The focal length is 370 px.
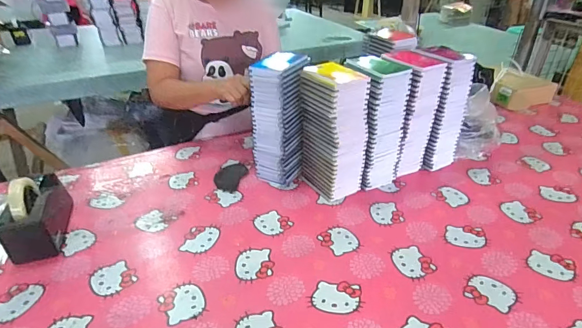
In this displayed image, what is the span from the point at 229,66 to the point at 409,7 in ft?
2.331

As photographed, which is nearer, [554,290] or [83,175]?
[554,290]

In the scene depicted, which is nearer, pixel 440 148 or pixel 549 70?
pixel 440 148

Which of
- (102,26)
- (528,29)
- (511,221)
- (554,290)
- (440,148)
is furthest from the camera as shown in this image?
(102,26)

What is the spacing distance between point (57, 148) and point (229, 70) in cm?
167.1

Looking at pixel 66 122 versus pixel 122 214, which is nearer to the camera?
pixel 122 214

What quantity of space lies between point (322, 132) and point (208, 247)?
1.136 feet

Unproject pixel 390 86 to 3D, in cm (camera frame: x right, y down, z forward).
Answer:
(21.4, -16.2, 78.3)

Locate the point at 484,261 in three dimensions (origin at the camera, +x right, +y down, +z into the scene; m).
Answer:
(0.379, 0.190, 0.686)

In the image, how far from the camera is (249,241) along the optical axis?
76.5 centimetres

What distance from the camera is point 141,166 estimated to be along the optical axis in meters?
1.051

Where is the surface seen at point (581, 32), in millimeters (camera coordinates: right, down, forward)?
(1244, -557, 1543)

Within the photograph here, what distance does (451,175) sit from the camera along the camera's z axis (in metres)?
0.960

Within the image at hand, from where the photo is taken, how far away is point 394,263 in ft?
2.268

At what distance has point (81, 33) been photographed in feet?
7.466

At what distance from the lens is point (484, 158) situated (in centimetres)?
101.4

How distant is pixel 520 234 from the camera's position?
75.2 cm

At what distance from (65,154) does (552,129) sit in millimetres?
2495

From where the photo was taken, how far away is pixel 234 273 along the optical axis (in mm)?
691

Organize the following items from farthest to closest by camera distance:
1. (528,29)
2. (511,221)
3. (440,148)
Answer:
(528,29) > (440,148) > (511,221)

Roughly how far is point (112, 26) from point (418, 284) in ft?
7.359

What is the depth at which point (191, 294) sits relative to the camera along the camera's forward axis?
651 mm

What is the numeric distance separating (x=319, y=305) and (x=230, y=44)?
80.9 centimetres
